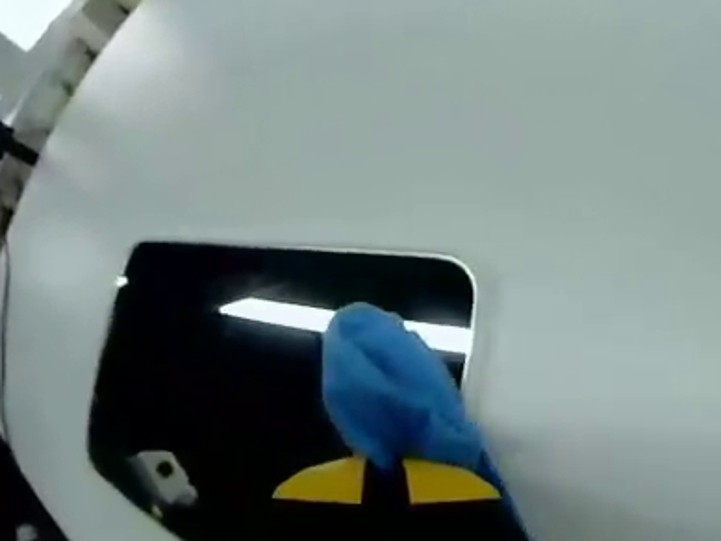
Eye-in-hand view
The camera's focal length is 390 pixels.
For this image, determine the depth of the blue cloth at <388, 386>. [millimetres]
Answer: 112 millimetres
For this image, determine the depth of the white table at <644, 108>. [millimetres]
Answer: 138 millimetres
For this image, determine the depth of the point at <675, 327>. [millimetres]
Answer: 109 millimetres
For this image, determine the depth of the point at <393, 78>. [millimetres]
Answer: 202 millimetres
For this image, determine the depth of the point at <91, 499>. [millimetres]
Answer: 194 millimetres
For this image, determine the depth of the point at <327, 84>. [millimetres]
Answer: 222 millimetres
